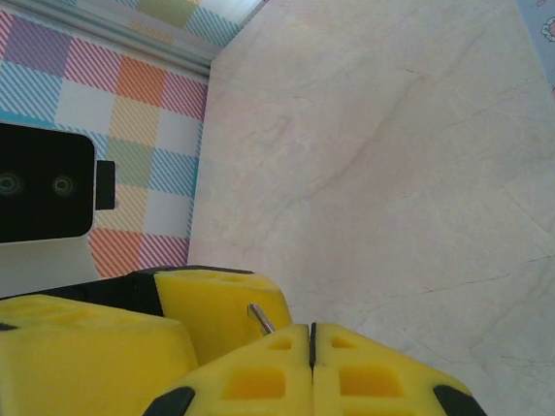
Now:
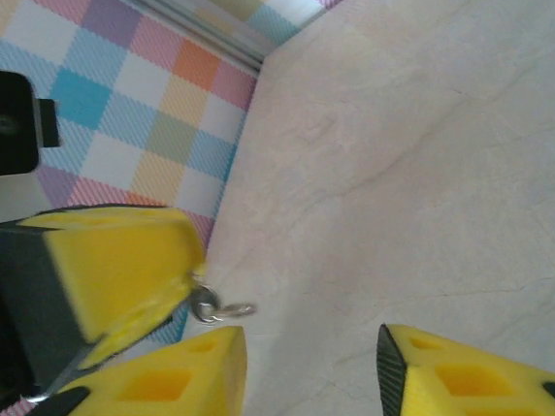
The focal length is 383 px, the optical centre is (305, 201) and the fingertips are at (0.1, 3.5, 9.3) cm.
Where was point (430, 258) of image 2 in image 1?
[409, 253]
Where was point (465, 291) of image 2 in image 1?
[450, 284]
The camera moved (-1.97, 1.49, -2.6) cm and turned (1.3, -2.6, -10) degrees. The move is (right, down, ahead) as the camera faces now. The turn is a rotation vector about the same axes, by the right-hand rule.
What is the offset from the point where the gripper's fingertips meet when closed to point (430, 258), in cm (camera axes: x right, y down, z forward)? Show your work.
Same point in image 1: (409, 253)
Lens distortion: small
With the camera's turn undone = (409, 253) rotated by (-1.3, 2.6, 10) degrees = (417, 282)
Parallax in y = 282 - 258 = 24 px
Pixels from centre = 282 - 201 = 81 px
Depth = (focal length * move down - pixels from centre * move ahead) / parallax = (383 * 1.49 - 81 * (-2.6)) / 24 = (570.67 - (-210.6)) / 24 = 781.27 / 24 = 32.6 cm
Right of the camera = (x - centre x) * depth / focal length = (430 - 305) * 32.6 / 383 = 10.6 cm
Down from the camera = (y - centre y) * depth / focal length = (258 - 201) * 32.6 / 383 = 4.9 cm
From the fingertips = (right, down, depth) - fingertips = (10.6, 4.9, 32.6) - (0.1, 3.5, 9.3) = (10.5, 1.4, 23.3) cm
Between the fingers? no
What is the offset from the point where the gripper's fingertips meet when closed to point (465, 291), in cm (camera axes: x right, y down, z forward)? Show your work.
Same point in image 1: (450, 284)
Lens distortion: small
With the camera's turn undone = (450, 284) rotated by (-1.3, 2.6, 10) degrees = (453, 321)
Parallax in y = 321 - 291 = 30 px
Pixels from centre = 321 - 201 = 120 px
Depth = (focal length * move down - pixels from centre * move ahead) / parallax = (383 * 1.49 - 120 * (-2.6)) / 30 = (570.67 - (-312)) / 30 = 882.67 / 30 = 29.4 cm
Right of the camera = (x - centre x) * depth / focal length = (465 - 305) * 29.4 / 383 = 12.3 cm
Down from the camera = (y - centre y) * depth / focal length = (291 - 201) * 29.4 / 383 = 6.9 cm
From the fingertips = (right, down, depth) - fingertips = (12.3, 6.9, 29.4) - (0.1, 3.5, 9.3) = (12.2, 3.4, 20.1) cm
Between the fingers? no
